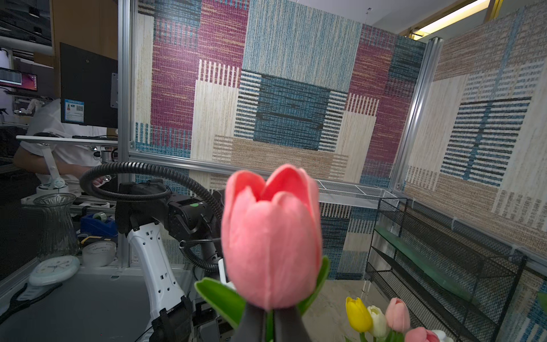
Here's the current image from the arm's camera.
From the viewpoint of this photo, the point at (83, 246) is 73.7 cm away.
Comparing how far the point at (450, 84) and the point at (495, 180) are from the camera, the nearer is the point at (495, 180).
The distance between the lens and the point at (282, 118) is 70.2 cm.
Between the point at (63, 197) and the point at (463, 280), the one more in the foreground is the point at (463, 280).
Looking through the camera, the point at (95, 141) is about 74.0 cm away.
